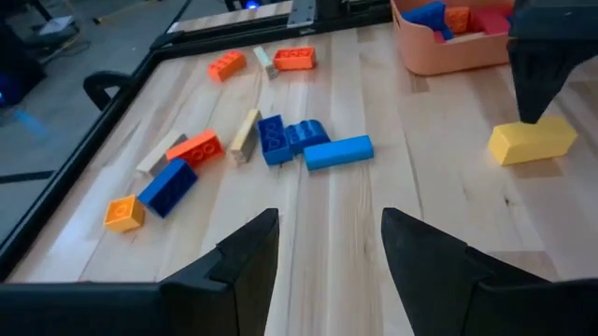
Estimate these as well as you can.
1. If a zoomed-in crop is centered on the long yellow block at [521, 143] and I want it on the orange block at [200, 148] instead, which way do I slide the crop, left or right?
left
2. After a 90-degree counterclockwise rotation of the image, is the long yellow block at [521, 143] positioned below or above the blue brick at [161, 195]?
above
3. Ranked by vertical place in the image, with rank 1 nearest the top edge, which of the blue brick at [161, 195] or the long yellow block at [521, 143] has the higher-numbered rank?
the blue brick
